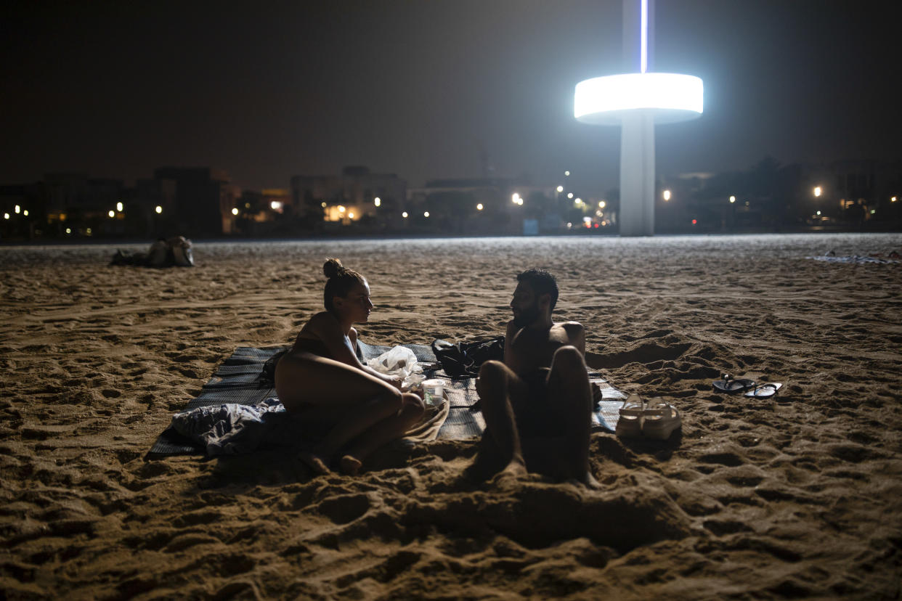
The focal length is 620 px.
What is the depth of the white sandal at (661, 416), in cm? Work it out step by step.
Opposite edges: (660, 397), (660, 440)
Physical size ≈ 23.0 cm
Apparent size = 440 - 397 = 43 px
Distance from the camera = focal length × physical size / apparent size = 620 × 23.0 / 43 = 331.6 cm
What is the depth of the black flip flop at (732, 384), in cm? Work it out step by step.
Opposite edges: (713, 380), (750, 388)
Physical size ≈ 26.1 cm
Apparent size = √((750 - 713)² + (388 - 380)²) = 38 px
Distance from the camera = focal length × physical size / apparent size = 620 × 26.1 / 38 = 425.8 cm
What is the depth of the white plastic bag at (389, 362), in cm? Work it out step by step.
Opposite edges: (366, 362), (417, 362)
Physical size ≈ 36.5 cm
Apparent size = 417 - 366 = 51 px
Distance from the camera = focal length × physical size / apparent size = 620 × 36.5 / 51 = 443.7 cm
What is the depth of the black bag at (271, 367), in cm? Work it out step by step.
Opposite edges: (281, 349), (265, 386)
Physical size ≈ 29.6 cm
Apparent size = √((281 - 265)² + (386 - 349)²) = 40 px
Distance from the camera = focal length × physical size / apparent size = 620 × 29.6 / 40 = 458.8 cm
